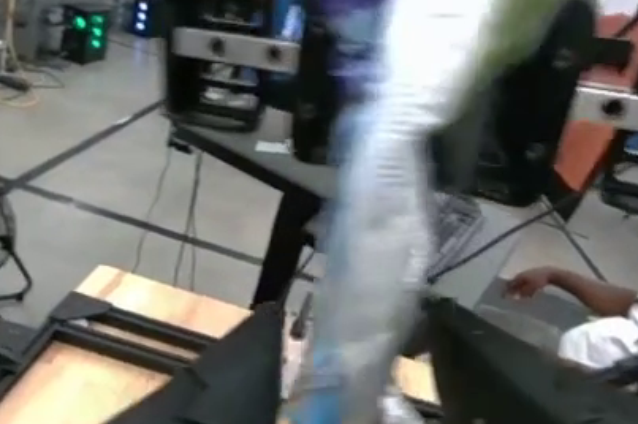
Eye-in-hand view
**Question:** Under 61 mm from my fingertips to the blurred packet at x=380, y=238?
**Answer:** yep

